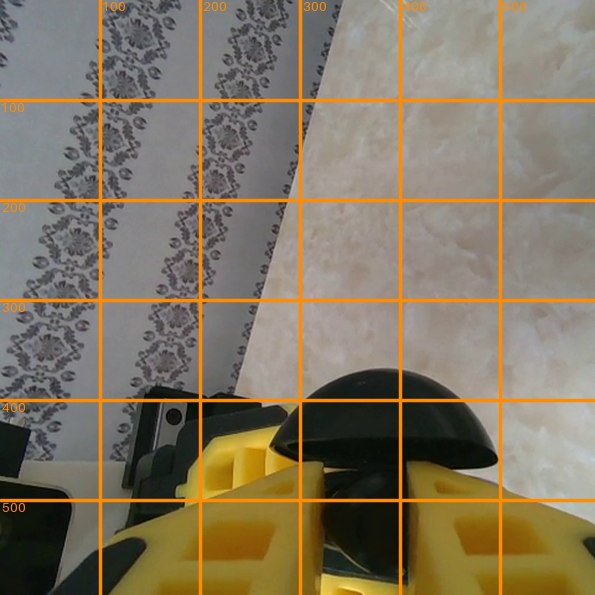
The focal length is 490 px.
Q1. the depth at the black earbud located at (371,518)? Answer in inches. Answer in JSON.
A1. {"answer_in": 3.5}

